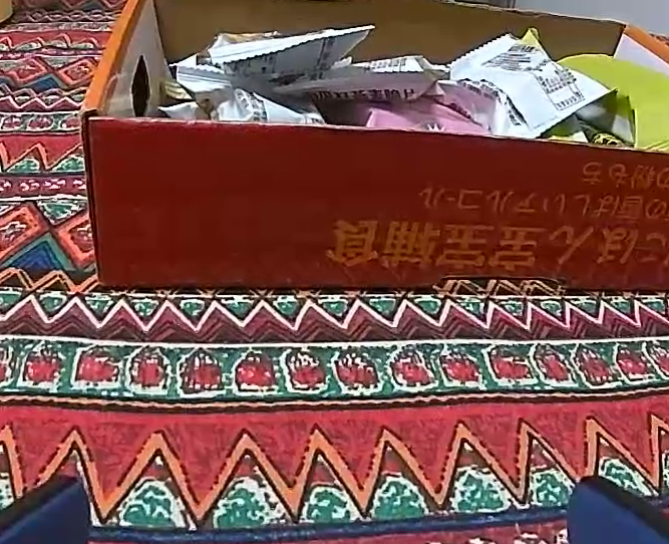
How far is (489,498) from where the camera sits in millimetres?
211

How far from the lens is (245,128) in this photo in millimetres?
243

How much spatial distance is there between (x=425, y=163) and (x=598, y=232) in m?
0.08

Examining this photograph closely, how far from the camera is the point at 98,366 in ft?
0.78

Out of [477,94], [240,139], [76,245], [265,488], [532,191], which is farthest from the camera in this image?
[477,94]

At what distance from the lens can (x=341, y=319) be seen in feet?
0.91

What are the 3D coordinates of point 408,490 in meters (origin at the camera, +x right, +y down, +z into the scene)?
(0.022, 0.063, 0.211)

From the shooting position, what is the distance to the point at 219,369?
0.806 feet

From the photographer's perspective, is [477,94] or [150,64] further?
[150,64]

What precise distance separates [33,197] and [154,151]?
0.12 m

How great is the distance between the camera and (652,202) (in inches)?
11.18

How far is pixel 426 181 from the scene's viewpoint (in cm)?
26.4

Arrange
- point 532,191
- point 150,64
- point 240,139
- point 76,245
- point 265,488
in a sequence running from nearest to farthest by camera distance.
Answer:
1. point 265,488
2. point 240,139
3. point 532,191
4. point 76,245
5. point 150,64

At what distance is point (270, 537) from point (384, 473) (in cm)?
4.2

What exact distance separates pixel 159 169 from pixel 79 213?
0.09 m

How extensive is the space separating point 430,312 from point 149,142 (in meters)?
0.12

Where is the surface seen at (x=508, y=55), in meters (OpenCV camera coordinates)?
(0.083, -0.103, 0.341)

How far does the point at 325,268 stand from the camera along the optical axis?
28.3cm

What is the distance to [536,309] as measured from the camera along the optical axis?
29.5 cm

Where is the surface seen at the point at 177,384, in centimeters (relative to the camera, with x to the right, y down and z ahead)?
(-5.1, 3.6, 23.7)

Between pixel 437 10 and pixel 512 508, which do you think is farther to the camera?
pixel 437 10

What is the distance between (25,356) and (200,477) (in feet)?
0.26

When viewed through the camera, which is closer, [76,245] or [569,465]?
[569,465]
